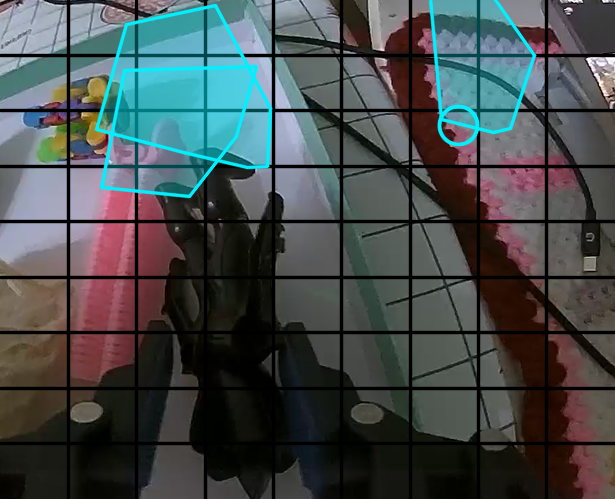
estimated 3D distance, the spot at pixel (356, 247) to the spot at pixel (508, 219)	9 cm
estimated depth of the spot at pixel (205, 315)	11 cm
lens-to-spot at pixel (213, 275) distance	12 cm
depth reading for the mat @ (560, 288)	17 cm
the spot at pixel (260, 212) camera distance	17 cm
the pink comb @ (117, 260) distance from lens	14 cm
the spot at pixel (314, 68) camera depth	21 cm
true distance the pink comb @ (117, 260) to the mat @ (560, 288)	18 cm
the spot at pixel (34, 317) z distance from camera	12 cm
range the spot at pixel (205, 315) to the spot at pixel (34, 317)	7 cm
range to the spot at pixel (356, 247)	13 cm
